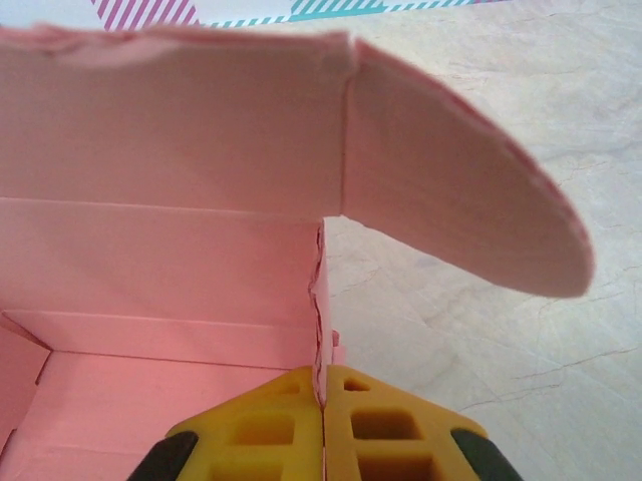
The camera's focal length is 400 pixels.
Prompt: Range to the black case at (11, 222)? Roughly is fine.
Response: I don't see any black case in this image.

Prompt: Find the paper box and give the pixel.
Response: (171, 150)

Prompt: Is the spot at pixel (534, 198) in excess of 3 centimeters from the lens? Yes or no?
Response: yes

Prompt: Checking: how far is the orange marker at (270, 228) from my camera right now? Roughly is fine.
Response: I can't tell, because I don't see any orange marker.

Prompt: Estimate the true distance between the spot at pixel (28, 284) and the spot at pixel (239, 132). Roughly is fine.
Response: Around 11 centimeters, point to point.

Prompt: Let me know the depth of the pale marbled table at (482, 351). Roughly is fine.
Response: The pale marbled table at (482, 351) sits about 19 centimeters away.

